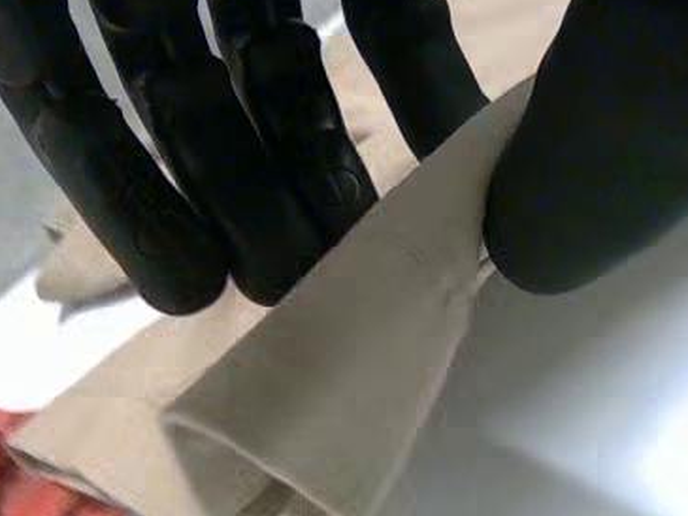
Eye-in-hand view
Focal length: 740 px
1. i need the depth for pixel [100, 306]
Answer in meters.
0.484 meters
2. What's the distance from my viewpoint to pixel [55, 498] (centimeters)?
28.4 centimeters
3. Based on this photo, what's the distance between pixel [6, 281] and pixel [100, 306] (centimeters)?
18.6 centimeters
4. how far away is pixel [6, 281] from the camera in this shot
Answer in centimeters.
62.2 centimeters
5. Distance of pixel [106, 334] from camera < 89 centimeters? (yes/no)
yes
